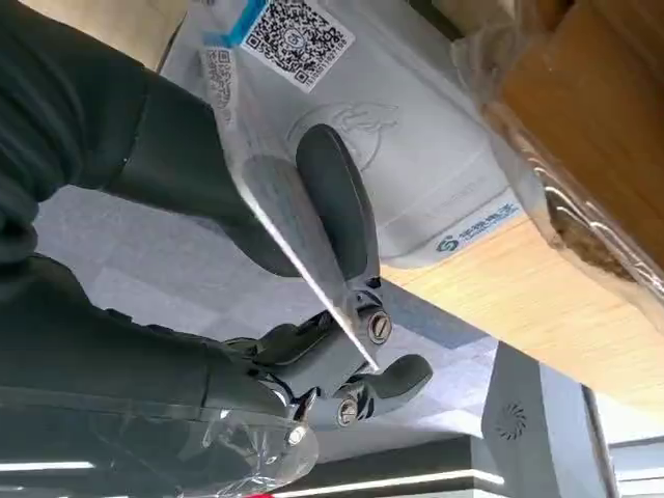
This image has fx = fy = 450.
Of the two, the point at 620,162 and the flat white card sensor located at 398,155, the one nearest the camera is the point at 620,162.
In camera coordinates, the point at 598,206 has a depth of 6.0 cm.
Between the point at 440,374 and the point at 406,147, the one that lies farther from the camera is the point at 440,374.
